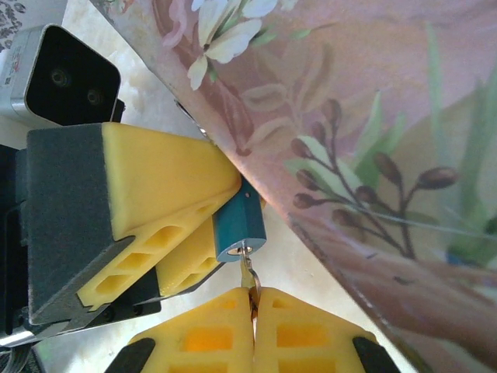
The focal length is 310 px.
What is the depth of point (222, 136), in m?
0.08
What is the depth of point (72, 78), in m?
0.14
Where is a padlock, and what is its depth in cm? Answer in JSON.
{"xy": [240, 224], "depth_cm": 10.1}
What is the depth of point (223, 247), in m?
0.10
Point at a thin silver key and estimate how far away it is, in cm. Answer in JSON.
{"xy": [248, 273], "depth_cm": 9.9}
